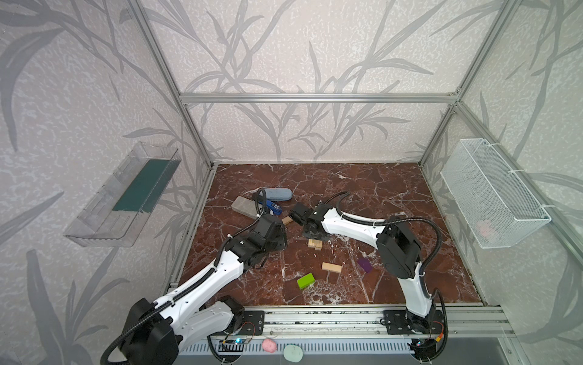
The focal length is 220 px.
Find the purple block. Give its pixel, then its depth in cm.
(367, 266), 87.9 cm
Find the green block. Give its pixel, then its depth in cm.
(307, 280), 82.6 cm
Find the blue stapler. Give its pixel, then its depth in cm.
(259, 198), 103.9 cm
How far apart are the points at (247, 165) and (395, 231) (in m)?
0.90
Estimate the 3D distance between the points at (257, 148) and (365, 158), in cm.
60.7
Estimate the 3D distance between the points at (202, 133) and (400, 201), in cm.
103.9
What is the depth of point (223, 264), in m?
0.52
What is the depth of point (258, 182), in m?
1.16
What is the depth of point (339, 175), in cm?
118.9
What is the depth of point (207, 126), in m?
1.09
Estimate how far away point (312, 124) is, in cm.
110.8
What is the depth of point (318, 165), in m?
1.23
